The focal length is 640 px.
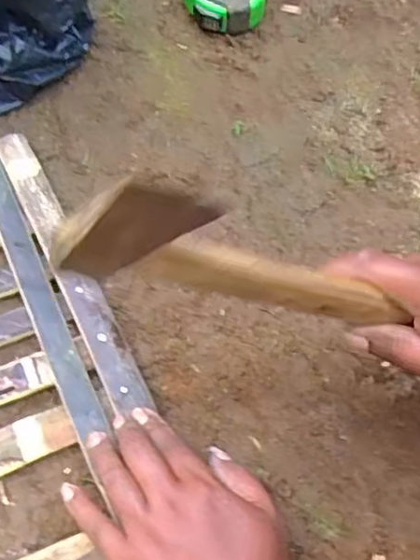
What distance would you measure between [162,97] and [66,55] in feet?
0.331

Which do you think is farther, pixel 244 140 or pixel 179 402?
pixel 244 140

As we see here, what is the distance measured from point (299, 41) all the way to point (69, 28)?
23.2 cm

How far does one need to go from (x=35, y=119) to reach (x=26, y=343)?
0.229 m

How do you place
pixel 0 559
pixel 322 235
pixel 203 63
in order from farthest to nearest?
pixel 203 63 > pixel 322 235 > pixel 0 559

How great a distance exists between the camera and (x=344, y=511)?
446 mm

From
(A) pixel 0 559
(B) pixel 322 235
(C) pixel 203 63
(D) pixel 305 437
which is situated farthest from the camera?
(C) pixel 203 63

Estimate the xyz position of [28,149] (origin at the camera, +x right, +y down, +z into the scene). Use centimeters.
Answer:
(-16.2, -11.6, 56.6)

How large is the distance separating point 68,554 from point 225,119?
0.403m

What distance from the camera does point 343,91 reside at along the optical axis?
632 millimetres

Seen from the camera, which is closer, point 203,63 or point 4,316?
point 4,316

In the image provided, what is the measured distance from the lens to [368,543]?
43.7 centimetres

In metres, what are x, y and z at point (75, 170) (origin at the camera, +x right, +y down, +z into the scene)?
(-0.124, -0.100, 0.583)

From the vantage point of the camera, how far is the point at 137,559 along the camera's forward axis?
1.243ft

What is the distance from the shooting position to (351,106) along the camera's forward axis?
624 millimetres

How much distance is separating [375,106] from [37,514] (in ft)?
1.528

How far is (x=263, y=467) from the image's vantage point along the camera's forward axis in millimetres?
457

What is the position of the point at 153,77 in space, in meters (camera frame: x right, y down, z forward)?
(-0.056, -0.200, 0.635)

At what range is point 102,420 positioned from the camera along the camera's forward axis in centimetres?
45.4

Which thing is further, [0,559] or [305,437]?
[305,437]

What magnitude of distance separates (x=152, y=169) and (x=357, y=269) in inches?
10.78

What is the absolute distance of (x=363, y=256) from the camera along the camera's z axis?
0.359 meters

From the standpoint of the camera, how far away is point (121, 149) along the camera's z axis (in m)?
0.588
